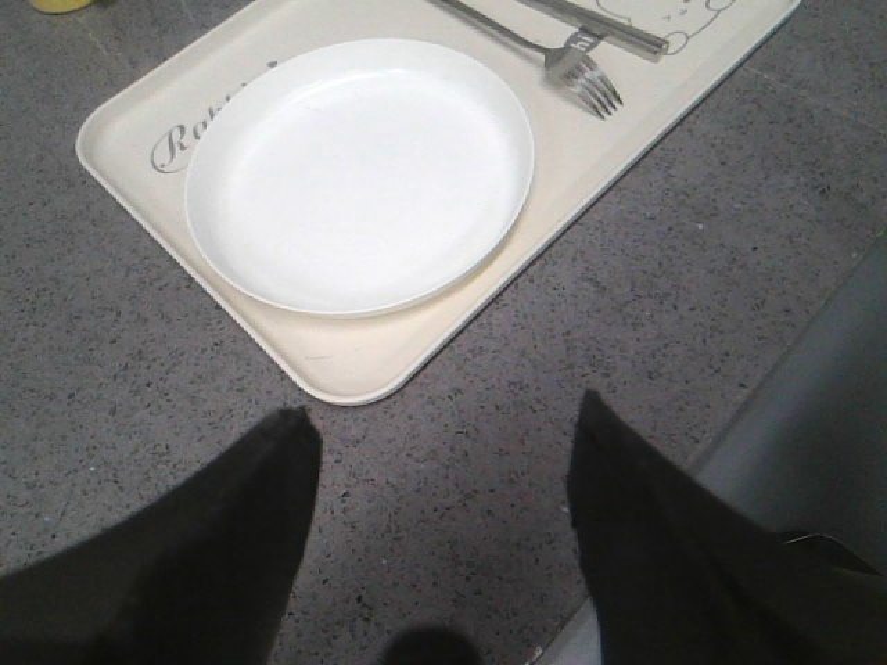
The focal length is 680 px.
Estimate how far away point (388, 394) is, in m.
0.307
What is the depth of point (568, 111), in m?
0.381
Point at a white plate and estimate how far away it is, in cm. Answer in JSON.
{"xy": [362, 176], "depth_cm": 37.2}
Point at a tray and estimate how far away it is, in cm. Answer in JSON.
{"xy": [136, 142], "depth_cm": 40.8}
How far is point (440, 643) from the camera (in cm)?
25.9
